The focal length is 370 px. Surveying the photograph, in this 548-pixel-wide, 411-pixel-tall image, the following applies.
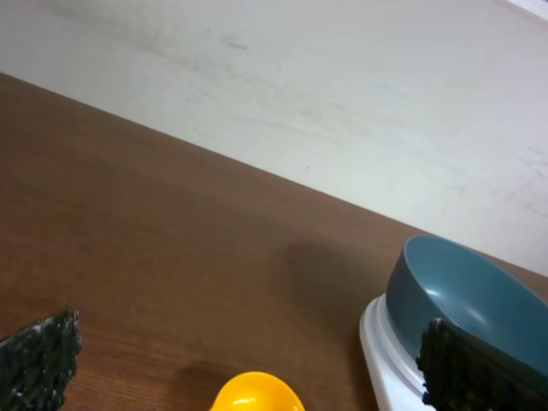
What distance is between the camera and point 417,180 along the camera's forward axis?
65.3 centimetres

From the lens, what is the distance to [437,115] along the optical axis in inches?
23.57

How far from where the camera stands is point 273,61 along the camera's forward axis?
553 mm

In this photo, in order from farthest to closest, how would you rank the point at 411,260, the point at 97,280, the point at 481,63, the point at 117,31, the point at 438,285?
the point at 481,63, the point at 117,31, the point at 438,285, the point at 411,260, the point at 97,280

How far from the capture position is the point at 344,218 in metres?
0.60

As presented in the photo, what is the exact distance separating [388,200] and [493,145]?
7.38 inches

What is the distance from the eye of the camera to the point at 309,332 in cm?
35.5

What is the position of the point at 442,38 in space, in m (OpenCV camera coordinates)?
(0.242, -0.241, 0.543)

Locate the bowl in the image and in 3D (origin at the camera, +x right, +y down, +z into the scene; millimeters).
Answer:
(484, 299), at (224, 100, 403)

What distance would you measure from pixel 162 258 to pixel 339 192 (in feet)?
1.27

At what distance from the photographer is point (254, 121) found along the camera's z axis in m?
0.60

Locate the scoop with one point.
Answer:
(256, 395)

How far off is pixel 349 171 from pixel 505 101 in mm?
258

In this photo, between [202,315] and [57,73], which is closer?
[202,315]

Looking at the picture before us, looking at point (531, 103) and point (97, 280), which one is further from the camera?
point (531, 103)

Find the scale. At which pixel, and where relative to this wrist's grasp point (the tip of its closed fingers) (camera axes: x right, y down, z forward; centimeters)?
(381, 348), offset (10.2, 9.4, 24.0)

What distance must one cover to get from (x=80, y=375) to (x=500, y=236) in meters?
0.73

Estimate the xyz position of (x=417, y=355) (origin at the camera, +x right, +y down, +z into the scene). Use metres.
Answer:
(0.117, 0.123, 0.308)

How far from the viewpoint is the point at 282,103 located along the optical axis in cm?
58.3

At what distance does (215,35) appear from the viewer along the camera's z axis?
1.748 feet
